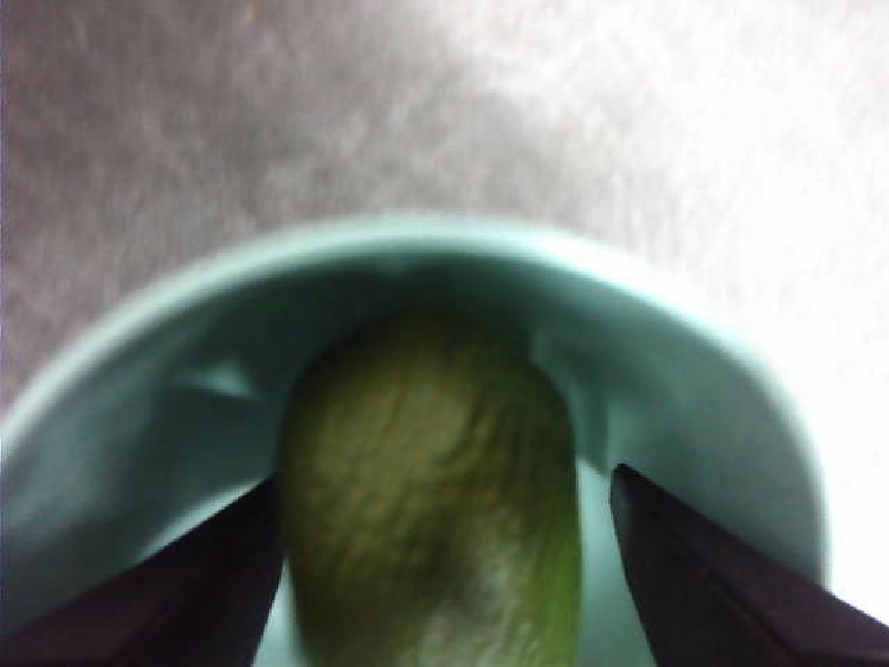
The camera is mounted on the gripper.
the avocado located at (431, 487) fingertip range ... 4 centimetres
